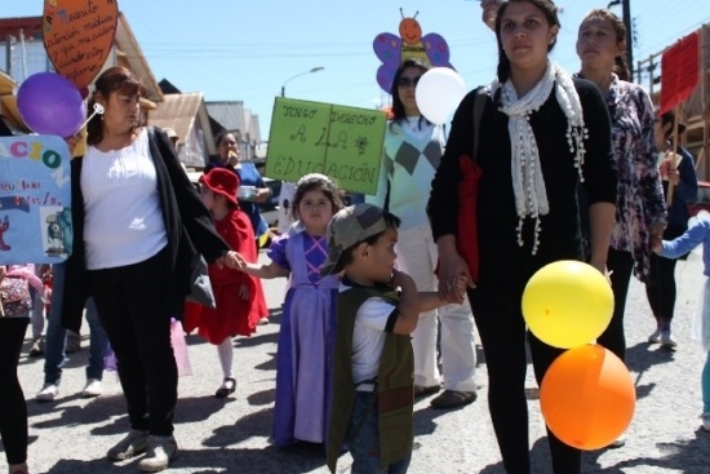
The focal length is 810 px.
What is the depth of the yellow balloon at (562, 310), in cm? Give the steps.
Edge pixels: (521, 304), (614, 304)
Actual size ≈ 29.9 cm
Size in the image = 614 - 521 = 93 px
Distance = focal length × actual size / size in the image = 810 × 29.9 / 93 = 260.4 cm
